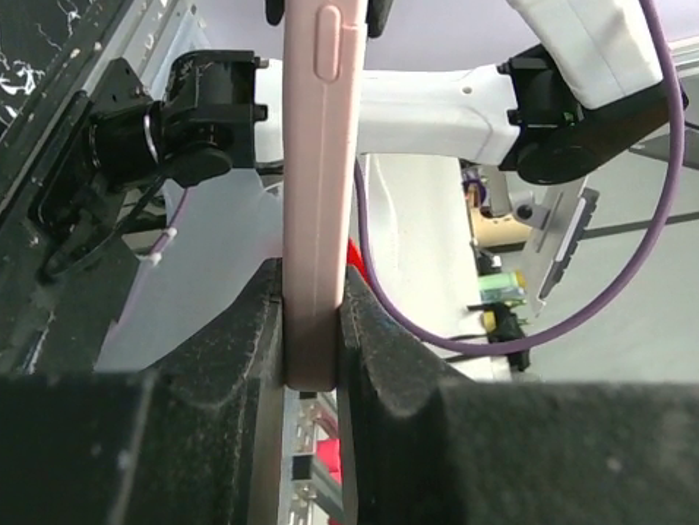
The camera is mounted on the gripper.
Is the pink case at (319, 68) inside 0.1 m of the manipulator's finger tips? yes
